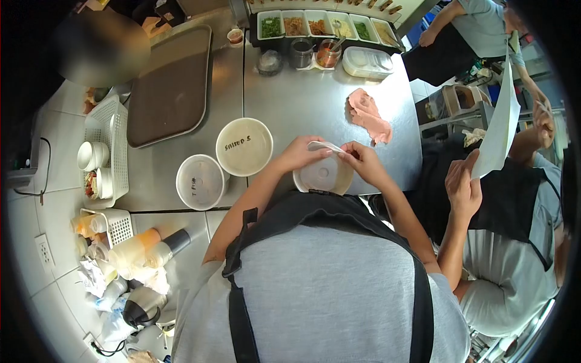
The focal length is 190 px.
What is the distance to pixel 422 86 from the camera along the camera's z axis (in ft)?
4.315

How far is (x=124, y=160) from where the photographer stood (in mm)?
462

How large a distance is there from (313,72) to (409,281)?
1.970 feet

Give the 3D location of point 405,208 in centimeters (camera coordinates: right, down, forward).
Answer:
(22.7, 3.8, 32.1)

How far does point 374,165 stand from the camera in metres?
0.347

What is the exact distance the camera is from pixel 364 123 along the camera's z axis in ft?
1.584

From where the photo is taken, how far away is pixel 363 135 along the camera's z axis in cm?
49.3

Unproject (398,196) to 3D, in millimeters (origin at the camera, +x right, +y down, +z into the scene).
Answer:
(211, 14, 326)

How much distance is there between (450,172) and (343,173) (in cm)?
23.9

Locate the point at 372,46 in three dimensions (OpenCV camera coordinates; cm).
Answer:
(24.4, -43.7, 40.1)

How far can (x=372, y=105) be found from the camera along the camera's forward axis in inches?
17.78

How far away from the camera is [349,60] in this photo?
42.9 cm

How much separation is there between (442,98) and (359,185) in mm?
1127

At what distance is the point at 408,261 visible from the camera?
168 millimetres

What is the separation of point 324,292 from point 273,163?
28.4 centimetres

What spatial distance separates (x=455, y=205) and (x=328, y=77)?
0.517 m

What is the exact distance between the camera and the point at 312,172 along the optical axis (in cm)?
41.7

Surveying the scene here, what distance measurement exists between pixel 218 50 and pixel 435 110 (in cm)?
138.0
